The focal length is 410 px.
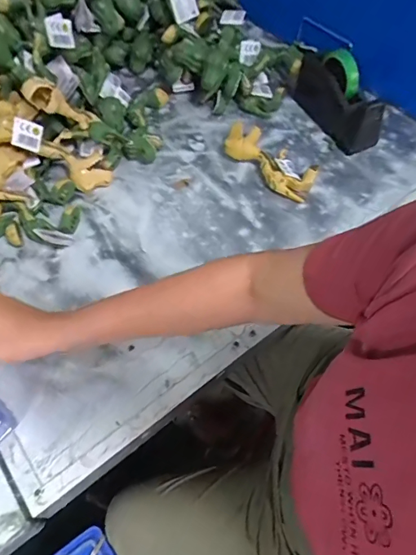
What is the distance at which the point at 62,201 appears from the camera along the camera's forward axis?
0.76 m

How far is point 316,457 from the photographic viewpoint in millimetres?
419

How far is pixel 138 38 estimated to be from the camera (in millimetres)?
915

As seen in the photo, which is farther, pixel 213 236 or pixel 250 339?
pixel 213 236

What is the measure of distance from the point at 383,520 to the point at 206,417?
0.77m

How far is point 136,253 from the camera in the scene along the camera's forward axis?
71.3 cm

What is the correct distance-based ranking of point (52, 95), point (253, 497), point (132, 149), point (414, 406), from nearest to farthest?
1. point (414, 406)
2. point (253, 497)
3. point (52, 95)
4. point (132, 149)

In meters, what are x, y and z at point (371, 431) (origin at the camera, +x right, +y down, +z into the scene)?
(0.118, 0.111, 0.298)

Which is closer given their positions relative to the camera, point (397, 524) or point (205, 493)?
point (397, 524)

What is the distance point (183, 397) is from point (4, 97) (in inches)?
25.13

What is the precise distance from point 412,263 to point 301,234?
1.522ft

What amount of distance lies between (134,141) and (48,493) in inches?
22.95

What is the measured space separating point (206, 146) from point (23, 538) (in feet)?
2.36

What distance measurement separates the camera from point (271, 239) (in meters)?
0.71

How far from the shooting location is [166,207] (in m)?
0.76

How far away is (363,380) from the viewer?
1.010ft

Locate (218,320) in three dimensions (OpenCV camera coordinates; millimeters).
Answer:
(12, 49, 467)

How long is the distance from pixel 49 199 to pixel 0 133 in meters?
0.13

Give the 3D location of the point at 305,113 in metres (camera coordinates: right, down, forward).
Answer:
(0.208, -0.350, 0.879)

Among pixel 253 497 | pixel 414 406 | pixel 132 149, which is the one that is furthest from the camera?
pixel 132 149

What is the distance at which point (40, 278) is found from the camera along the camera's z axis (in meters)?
0.69

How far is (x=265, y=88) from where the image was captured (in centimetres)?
91.0

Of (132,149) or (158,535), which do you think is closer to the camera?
(158,535)
